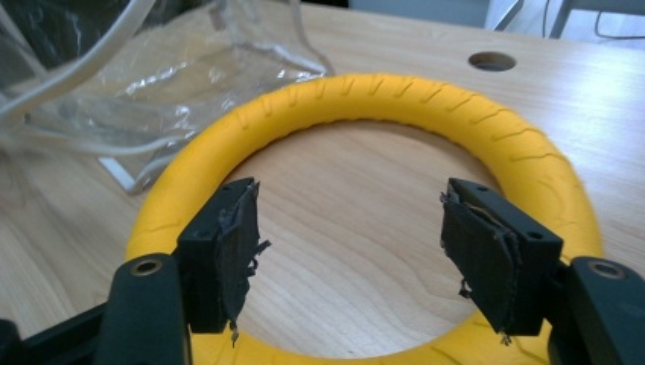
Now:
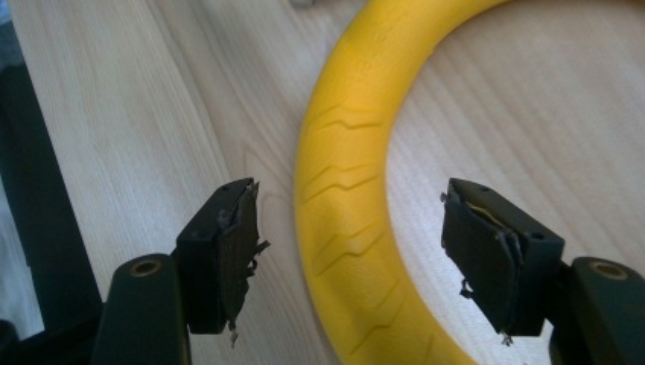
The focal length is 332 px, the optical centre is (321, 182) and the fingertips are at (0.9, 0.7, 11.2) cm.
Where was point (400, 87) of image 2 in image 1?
[197, 202]
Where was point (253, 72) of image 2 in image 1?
[101, 243]
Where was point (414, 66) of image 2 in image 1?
[207, 190]
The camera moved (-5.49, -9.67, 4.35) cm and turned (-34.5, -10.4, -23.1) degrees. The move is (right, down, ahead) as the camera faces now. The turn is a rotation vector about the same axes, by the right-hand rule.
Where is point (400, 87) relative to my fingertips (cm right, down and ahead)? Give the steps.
In image 1: (197, 202)
Lens distortion: small
With the camera's turn undone = (197, 202) rotated by (34.5, 10.4, 23.1) degrees = (292, -58)
Parallax in y = -58 - 87 = -145 px
Pixels from centre = -58 - 182 = -240 px
Depth = (focal length × move down - pixels from centre × move ahead) / parallax = (332 × (-9.67) - (-240) × 4.35) / (-145) = (-3210.44 - (-1044)) / (-145) = -2166.44 / (-145) = 14.9 cm
Right of the camera = (x - centre x) × depth / focal length = (400 - 321) × 14.9 / 332 = 3.5 cm
Down from the camera = (y - centre y) × depth / focal length = (87 - 182) × 14.9 / 332 = -4.3 cm
From the fingertips = (right, down, depth) - fingertips = (3.5, -4.3, 14.9) - (0.9, 0.7, 11.2) = (2.6, -5.0, 3.7) cm
Between the fingers? no
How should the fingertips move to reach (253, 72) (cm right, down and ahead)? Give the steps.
In image 1: (101, 243)
Lens distortion: small
With the camera's turn undone = (101, 243) rotated by (34.5, 10.4, 23.1) degrees = (189, -46)
Parallax in y = -46 - 72 = -118 px
Pixels from centre = -46 - 182 = -228 px
Depth = (focal length × move down - pixels from centre × move ahead) / parallax = (332 × (-9.67) - (-228) × 4.35) / (-118) = (-3210.44 - (-991.8)) / (-118) = -2218.64 / (-118) = 18.8 cm
Right of the camera = (x - centre x) × depth / focal length = (253 - 321) × 18.8 / 332 = -3.9 cm
Down from the camera = (y - centre y) × depth / focal length = (72 - 182) × 18.8 / 332 = -6.2 cm
From the fingertips = (right, down, depth) - fingertips = (-3.9, -6.2, 18.8) - (0.9, 0.7, 11.2) = (-4.8, -6.9, 7.6) cm
Between the fingers? no
